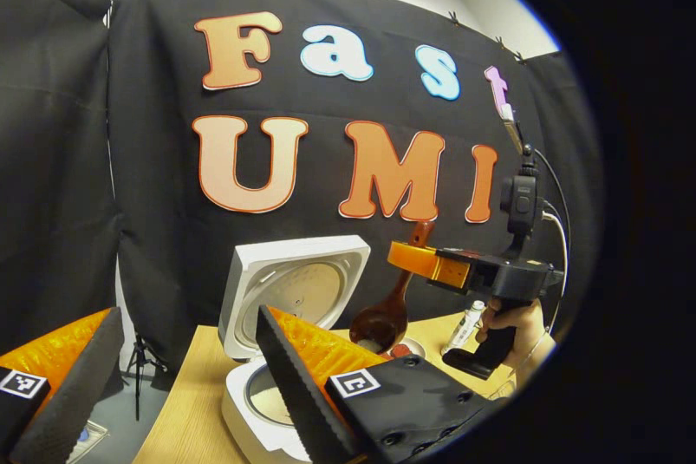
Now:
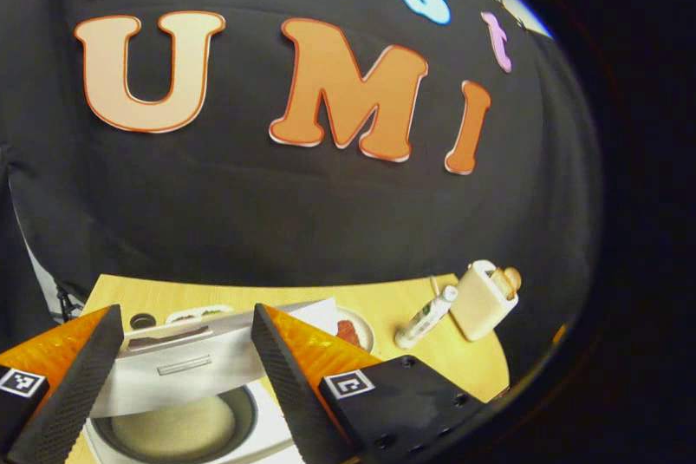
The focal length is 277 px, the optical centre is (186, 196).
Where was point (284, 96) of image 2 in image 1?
[348, 183]
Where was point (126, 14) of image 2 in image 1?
[235, 115]
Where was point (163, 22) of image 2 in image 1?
[264, 126]
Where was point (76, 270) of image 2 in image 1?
[160, 327]
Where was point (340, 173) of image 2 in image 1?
[387, 236]
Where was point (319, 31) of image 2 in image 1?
[369, 130]
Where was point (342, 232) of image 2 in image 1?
[391, 280]
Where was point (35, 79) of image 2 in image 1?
[155, 161]
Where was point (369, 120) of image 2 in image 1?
[406, 193]
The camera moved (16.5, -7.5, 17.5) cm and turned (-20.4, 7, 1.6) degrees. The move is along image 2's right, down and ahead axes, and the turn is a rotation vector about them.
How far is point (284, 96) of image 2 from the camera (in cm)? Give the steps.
In image 1: (348, 183)
Lens distortion: too large to triangulate
Estimated depth ≈ 46.4 cm
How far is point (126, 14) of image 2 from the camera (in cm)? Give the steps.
In image 1: (235, 115)
Lens distortion: too large to triangulate
Estimated depth ≈ 42.7 cm
